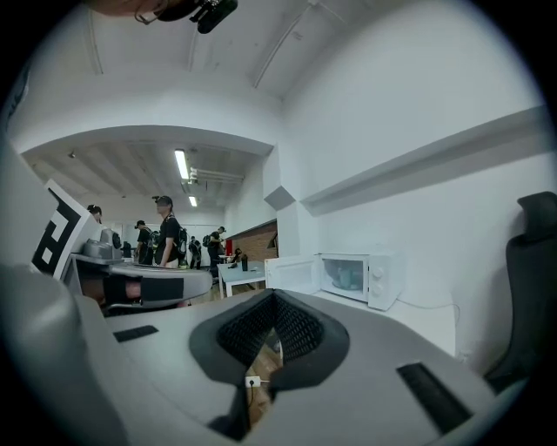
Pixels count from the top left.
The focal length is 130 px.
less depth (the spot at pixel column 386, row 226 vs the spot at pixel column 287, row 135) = The spot at pixel column 386, row 226.
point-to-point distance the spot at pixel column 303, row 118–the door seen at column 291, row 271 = 57 inches.
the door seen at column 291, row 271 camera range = 28 inches.
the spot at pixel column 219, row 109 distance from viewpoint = 43 inches.
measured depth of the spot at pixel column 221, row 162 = 119 inches.
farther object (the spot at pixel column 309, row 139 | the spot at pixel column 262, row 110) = The spot at pixel column 262, row 110.
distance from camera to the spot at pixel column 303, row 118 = 45 inches.
